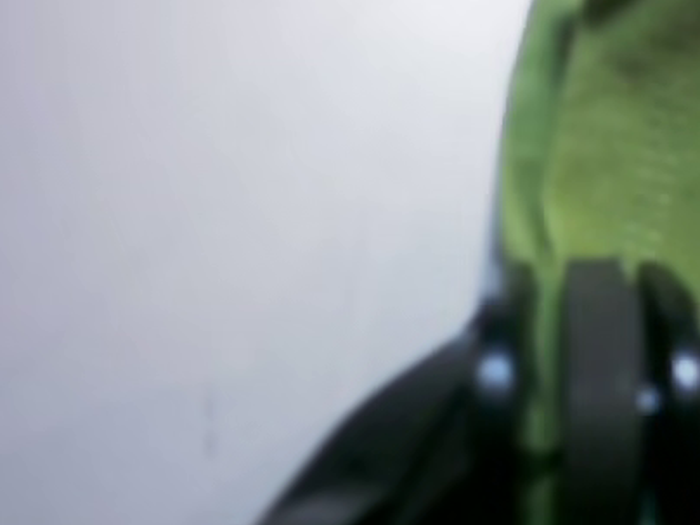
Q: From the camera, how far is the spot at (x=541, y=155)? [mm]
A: 143 millimeters
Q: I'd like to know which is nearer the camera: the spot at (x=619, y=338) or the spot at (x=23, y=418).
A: the spot at (x=619, y=338)
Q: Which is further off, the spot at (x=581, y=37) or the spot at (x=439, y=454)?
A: the spot at (x=581, y=37)
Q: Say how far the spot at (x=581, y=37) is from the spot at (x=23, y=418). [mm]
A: 102 millimeters
